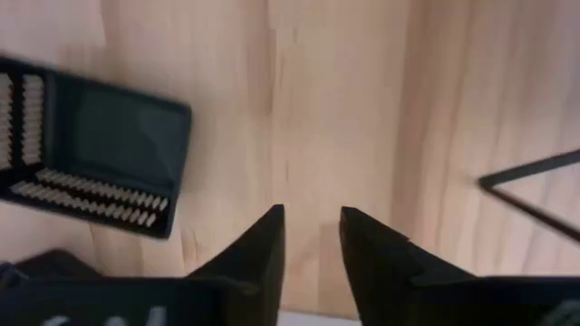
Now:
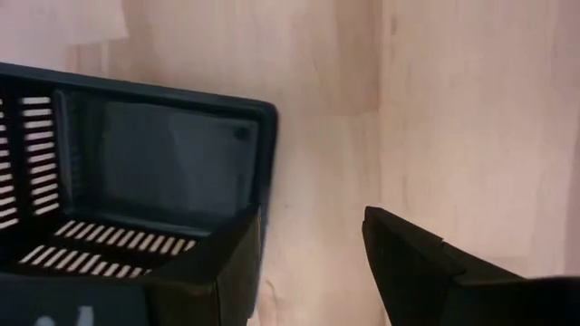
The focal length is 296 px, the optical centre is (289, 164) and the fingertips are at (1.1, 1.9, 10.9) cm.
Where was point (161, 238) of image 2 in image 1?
[113, 187]
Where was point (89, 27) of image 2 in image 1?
[78, 34]
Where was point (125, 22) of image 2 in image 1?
[105, 34]
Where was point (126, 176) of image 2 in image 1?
[94, 143]
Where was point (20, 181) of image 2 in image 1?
[16, 139]
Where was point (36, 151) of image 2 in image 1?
[30, 119]
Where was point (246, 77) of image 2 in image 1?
[184, 83]
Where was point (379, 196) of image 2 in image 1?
[270, 174]
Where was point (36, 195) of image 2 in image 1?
[26, 150]
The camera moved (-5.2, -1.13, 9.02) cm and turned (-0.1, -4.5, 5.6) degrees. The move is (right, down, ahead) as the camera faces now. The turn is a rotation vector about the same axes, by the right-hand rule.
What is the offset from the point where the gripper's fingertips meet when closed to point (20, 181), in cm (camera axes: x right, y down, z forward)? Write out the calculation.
In image 1: (16, 139)
Lens distortion: small
Without the rotation = (16, 139) rotated by (0.1, 4.5, -5.6) degrees = (55, 164)
Parallax in x = 55 - 20 = 35 px
Pixels from centre = 55 - 289 = -234 px
Depth = (focal length · move right - pixels from centre · move ahead) / parallax = (296 · (-5.2) - (-234) · 9.02) / 35 = (-1539.2 - (-2110.68)) / 35 = 571.48 / 35 = 16.3 cm
Right of the camera ≈ -15.0 cm
Down from the camera ≈ 0.9 cm
Offset = (right, down, depth) - fingertips = (-15.0, 0.9, 16.3) - (1.1, 1.9, 10.9) = (-16.1, -1.0, 5.4) cm
Is that point where the fingertips would close? no
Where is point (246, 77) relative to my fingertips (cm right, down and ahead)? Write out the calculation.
In image 1: (184, 83)
Lens distortion: small
Without the rotation = (184, 83) rotated by (0.1, 4.5, -5.6) degrees = (202, 94)
Parallax in x = 202 - 246 = -44 px
Pixels from centre = 202 - 289 = -87 px
Depth = (focal length · move right - pixels from centre · move ahead) / parallax = (296 · (-5.2) - (-87) · 9.02) / (-44) = (-1539.2 - (-784.74)) / (-44) = -754.46 / (-44) = 17.1 cm
Right of the camera = (x - centre x) · depth / focal length = (246 - 289) · 17.1 / 296 = -2.5 cm
Down from the camera = (y - centre y) · depth / focal length = (77 - 164) · 17.1 / 296 = -5.0 cm
Offset = (right, down, depth) - fingertips = (-2.5, -5.0, 17.1) - (1.1, 1.9, 10.9) = (-3.6, -6.9, 6.2) cm
Is that point where the fingertips would close? no
